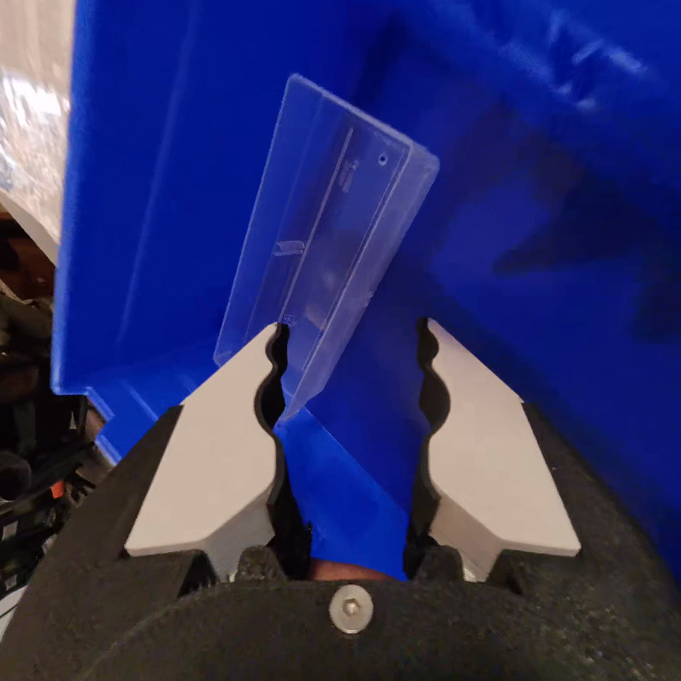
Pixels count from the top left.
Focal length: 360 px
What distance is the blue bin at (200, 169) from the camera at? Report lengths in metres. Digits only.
0.145
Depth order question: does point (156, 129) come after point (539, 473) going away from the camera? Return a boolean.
True
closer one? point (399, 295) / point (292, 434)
point (399, 295)
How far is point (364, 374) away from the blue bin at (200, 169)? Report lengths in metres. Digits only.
0.122
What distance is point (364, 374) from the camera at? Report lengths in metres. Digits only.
0.202
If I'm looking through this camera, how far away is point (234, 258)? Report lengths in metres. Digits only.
0.191
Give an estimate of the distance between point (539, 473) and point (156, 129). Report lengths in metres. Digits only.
0.149
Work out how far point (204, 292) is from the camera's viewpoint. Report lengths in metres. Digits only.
0.198
